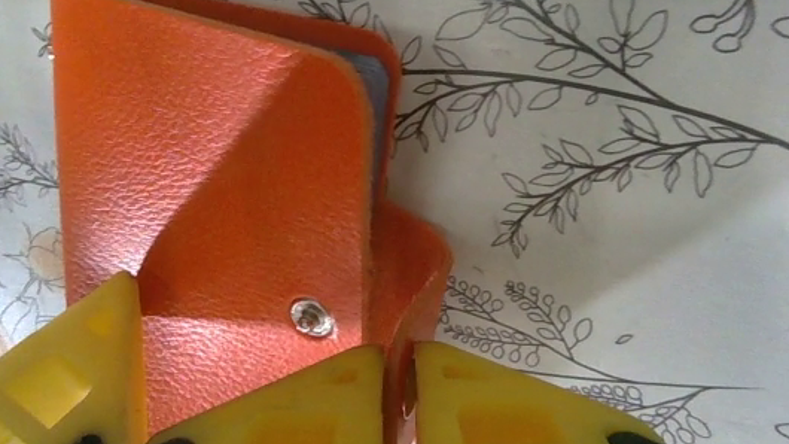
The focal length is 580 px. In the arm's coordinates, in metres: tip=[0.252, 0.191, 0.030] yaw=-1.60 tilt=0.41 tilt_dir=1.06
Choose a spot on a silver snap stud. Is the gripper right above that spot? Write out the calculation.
Silver snap stud: pixel (313, 321)
Spot straight below the gripper: (428, 322)
Error right in the image ≈ -0.018 m
Error up in the image ≈ 0.003 m
Image right, in the arm's axes = (cos(yaw), sin(yaw)) = (cos(-1.60), sin(-1.60)) = (-0.029, -1.000)
Image up, in the arm's axes = (-sin(yaw), cos(yaw)) = (1.000, -0.029)
Move = error right · image right + error up · image up = -0.018 · (-0.029, -1.000) + 0.003 · (1.000, -0.029) = (0.004, 0.018) m
Target = tip + move = (0.252, 0.191) + (0.004, 0.018) = (0.256, 0.209) m
Length of the move = √(0.004² + 0.018²) = 0.018 m
Lined up (within 0.02 m)? 0.018 < 0.02, so yes
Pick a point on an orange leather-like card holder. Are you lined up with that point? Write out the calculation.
Orange leather-like card holder: pixel (224, 134)
Spot straight below the gripper: (428, 322)
Error right in the image ≈ -0.030 m
Error up in the image ≈ 0.037 m
Image right, in the arm's axes = (cos(yaw), sin(yaw)) = (cos(-1.60), sin(-1.60)) = (-0.029, -1.000)
Image up, in the arm's axes = (-sin(yaw), cos(yaw)) = (1.000, -0.029)
Move = error right · image right + error up · image up = -0.030 · (-0.029, -1.000) + 0.037 · (1.000, -0.029) = (0.038, 0.029) m
Target = tip + move = (0.252, 0.191) + (0.038, 0.029) = (0.290, 0.220) m
Length of the move = √(0.038² + 0.029²) = 0.048 m
Lined up (within 0.02 m)? 0.048 ≥ 0.02, so no
